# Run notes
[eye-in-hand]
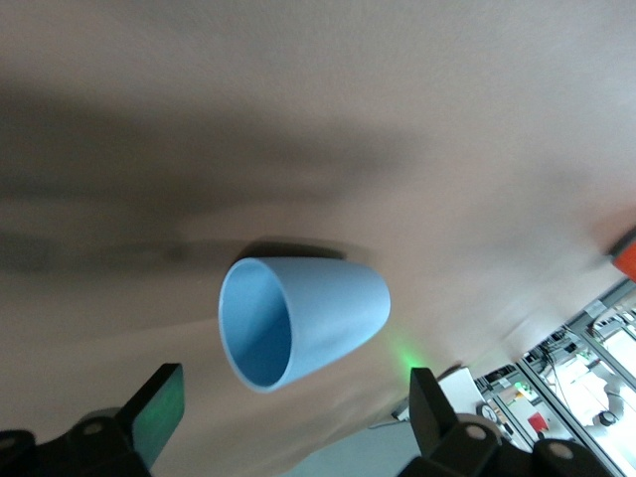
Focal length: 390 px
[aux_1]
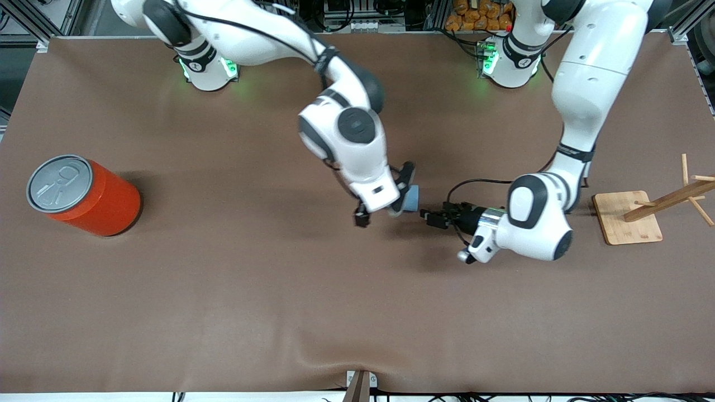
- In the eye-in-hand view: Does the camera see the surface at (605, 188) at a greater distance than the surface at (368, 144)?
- Yes.
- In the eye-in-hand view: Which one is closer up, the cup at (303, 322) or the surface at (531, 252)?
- The cup at (303, 322).
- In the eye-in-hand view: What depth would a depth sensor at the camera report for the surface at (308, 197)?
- 9.1 inches.
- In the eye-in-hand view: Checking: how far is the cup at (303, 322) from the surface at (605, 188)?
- 19.0 inches.
